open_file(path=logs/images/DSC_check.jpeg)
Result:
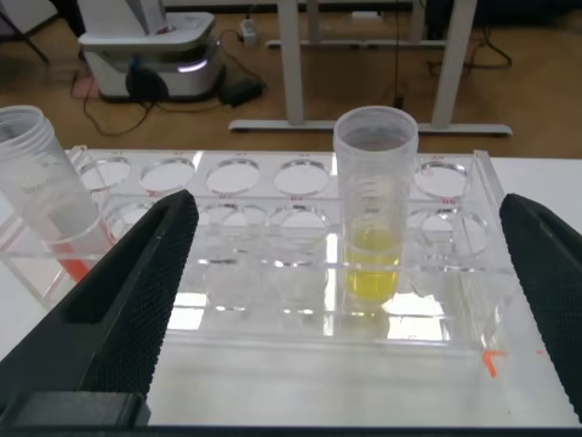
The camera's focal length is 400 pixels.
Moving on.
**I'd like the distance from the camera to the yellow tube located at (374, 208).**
15.3 centimetres

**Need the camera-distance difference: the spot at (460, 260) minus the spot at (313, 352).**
-4.4 centimetres

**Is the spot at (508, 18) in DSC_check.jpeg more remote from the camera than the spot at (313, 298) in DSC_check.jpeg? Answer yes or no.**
yes

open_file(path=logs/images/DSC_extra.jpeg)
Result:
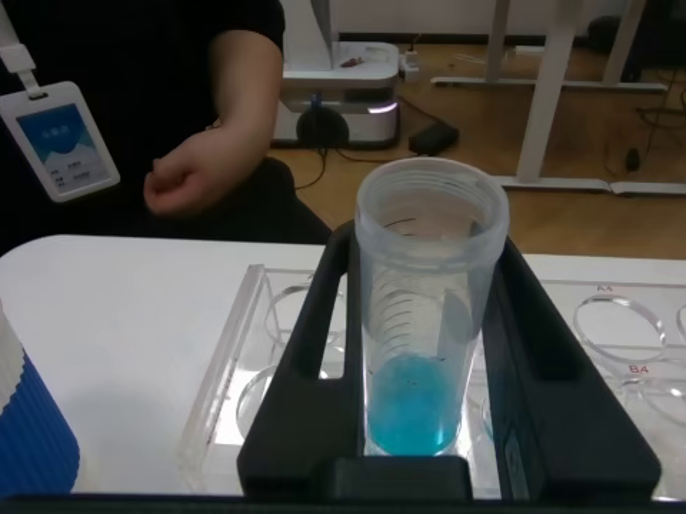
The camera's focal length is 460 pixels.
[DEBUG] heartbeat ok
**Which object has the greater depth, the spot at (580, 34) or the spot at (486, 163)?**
the spot at (580, 34)

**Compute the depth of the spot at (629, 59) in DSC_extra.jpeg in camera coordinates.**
226.6 centimetres

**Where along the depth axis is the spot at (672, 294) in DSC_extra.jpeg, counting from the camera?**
16.4 centimetres

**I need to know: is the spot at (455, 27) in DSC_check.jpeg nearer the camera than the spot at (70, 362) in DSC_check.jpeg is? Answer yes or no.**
no

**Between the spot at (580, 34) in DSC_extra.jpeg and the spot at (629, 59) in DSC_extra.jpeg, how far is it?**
57.9 centimetres

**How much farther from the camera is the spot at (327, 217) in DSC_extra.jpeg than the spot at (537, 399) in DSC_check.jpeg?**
132.7 centimetres

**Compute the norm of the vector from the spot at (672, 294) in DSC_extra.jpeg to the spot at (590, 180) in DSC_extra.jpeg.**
161.4 centimetres

